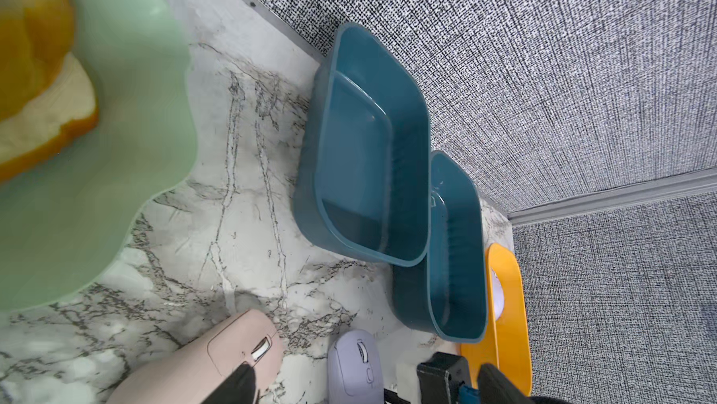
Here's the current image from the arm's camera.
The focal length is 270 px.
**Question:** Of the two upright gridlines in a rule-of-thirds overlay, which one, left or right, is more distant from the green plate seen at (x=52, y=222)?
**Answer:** right

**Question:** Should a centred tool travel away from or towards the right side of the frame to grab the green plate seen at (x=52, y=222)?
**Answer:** away from

